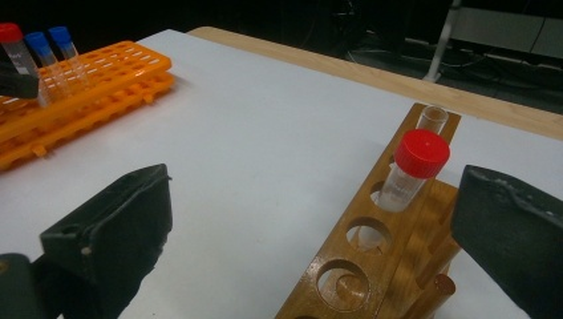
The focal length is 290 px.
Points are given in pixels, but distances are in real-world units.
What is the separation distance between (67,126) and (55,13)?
795 millimetres

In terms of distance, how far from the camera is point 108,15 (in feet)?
3.348

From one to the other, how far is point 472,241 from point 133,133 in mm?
366

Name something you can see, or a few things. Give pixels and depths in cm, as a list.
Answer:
- wooden rack (371, 265): 13.3 cm
- uncapped tube (433, 118): 17.2 cm

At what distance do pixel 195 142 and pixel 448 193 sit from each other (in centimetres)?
26.3

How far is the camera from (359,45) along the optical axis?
6.592 feet

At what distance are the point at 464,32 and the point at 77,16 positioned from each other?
5.437 feet

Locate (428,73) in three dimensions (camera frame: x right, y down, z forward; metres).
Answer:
(0.814, -0.471, 1.587)

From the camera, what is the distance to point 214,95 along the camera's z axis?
0.414m

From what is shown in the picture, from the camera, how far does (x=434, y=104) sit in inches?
16.21

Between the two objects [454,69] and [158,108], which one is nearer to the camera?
[158,108]

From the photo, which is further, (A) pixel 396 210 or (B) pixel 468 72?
(B) pixel 468 72

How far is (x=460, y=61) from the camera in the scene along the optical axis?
1.738 metres

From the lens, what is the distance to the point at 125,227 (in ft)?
0.208

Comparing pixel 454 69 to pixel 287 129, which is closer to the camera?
pixel 287 129

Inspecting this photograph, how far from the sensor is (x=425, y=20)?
1.815 metres

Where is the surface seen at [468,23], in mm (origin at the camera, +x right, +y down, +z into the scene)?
(911, -661, 1394)

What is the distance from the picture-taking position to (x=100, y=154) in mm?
327
